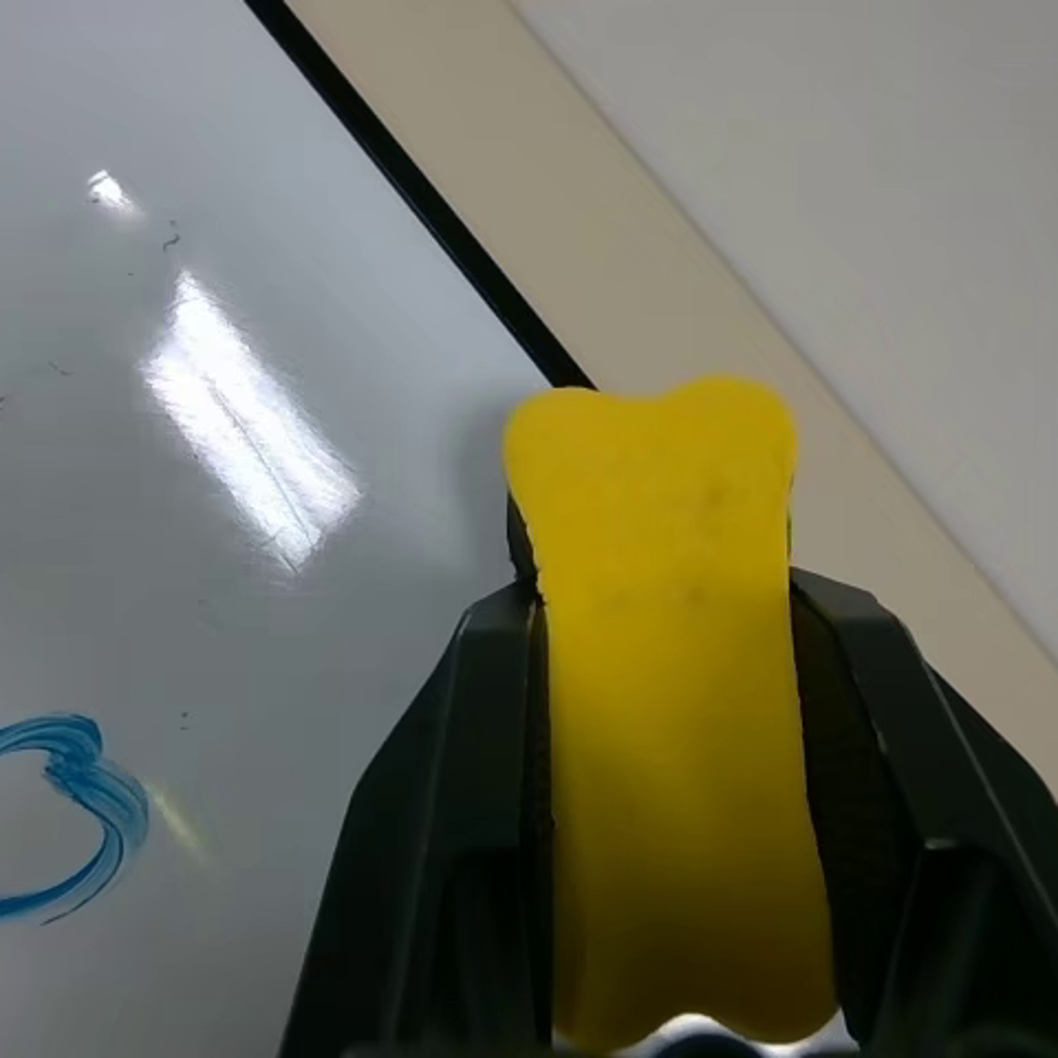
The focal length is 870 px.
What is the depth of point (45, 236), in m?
0.11
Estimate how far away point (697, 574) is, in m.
0.09
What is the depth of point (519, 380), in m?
0.12
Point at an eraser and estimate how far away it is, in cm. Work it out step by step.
Location: (666, 704)
Endpoints: (647, 398), (690, 1009)
Size in pixels = sqrt((690 - 647)**2 + (1009 - 398)**2) = 613 px
Real size ~ 5.9 cm
Distance from the camera = focal length * real size / size in pixels = 870 * 5.9 / 613 = 8.4 cm
